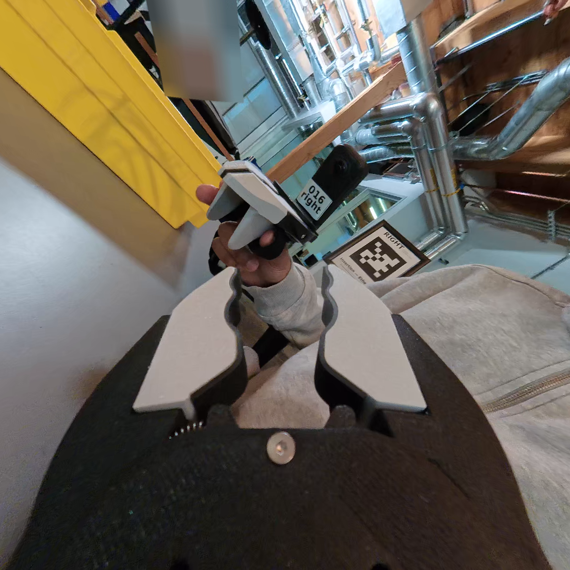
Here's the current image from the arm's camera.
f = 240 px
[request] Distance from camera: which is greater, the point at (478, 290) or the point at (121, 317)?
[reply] the point at (478, 290)
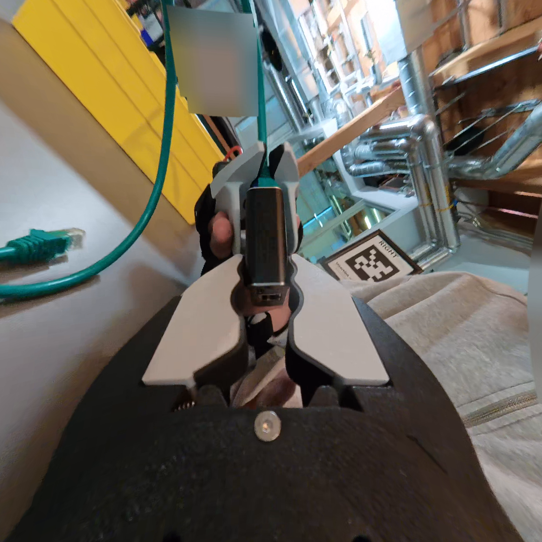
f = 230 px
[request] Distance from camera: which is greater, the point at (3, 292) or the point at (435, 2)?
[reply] the point at (435, 2)
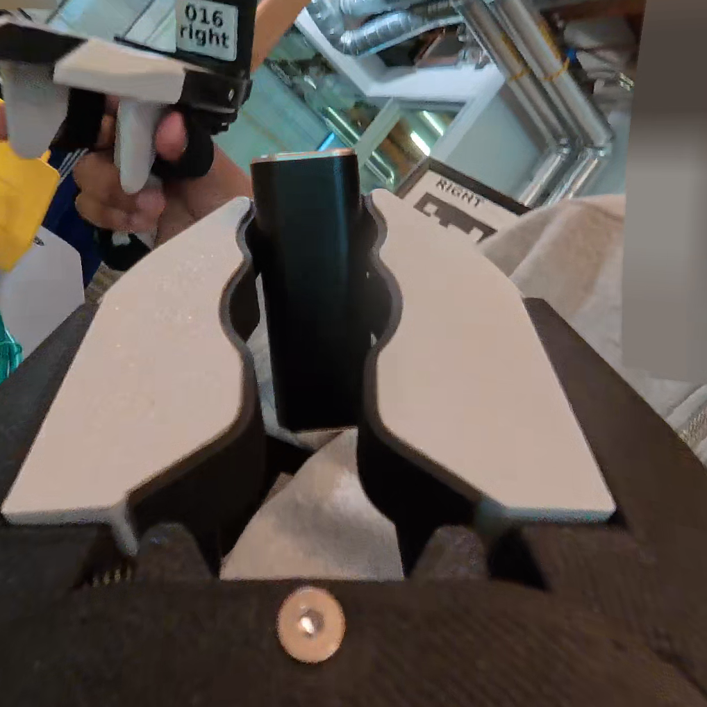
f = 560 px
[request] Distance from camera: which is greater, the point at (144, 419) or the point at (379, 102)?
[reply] the point at (379, 102)
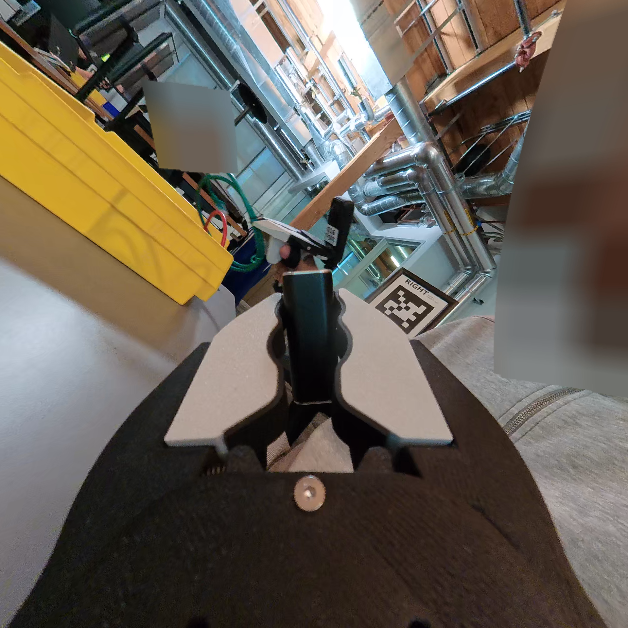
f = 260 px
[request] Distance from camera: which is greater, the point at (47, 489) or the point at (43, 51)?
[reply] the point at (43, 51)
